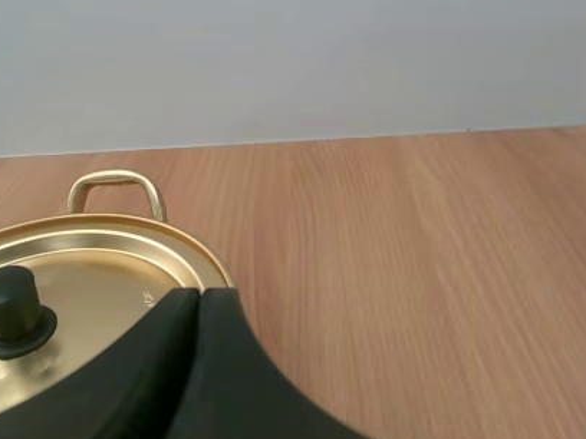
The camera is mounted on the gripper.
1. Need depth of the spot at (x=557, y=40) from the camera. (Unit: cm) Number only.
44.8
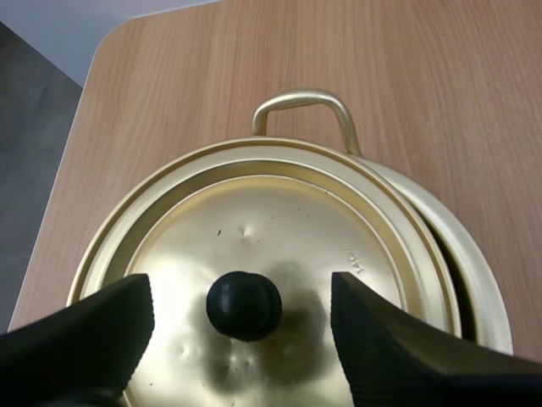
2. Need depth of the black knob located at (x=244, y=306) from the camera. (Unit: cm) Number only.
10.8
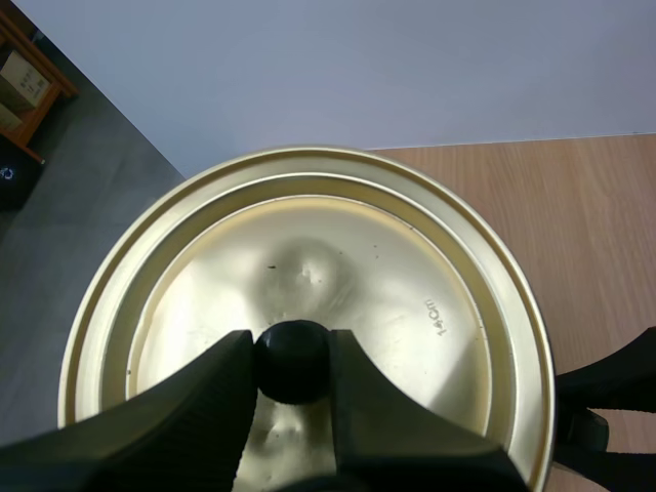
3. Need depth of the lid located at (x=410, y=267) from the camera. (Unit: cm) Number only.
15.1
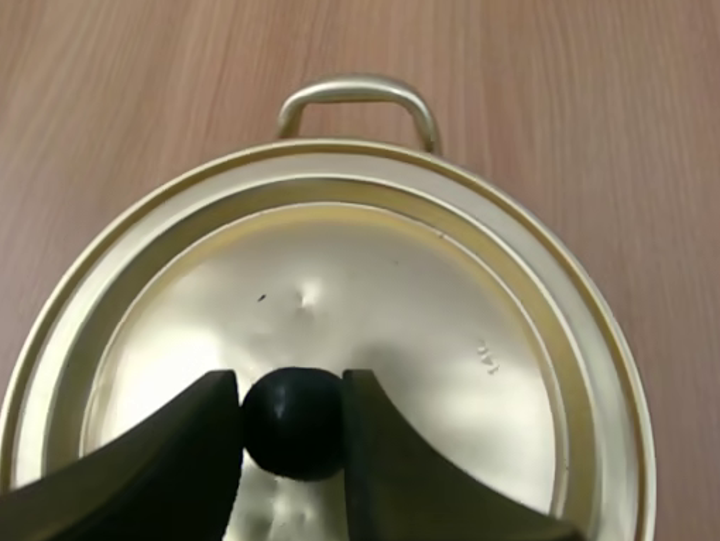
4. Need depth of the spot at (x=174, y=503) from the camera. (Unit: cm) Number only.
8.5
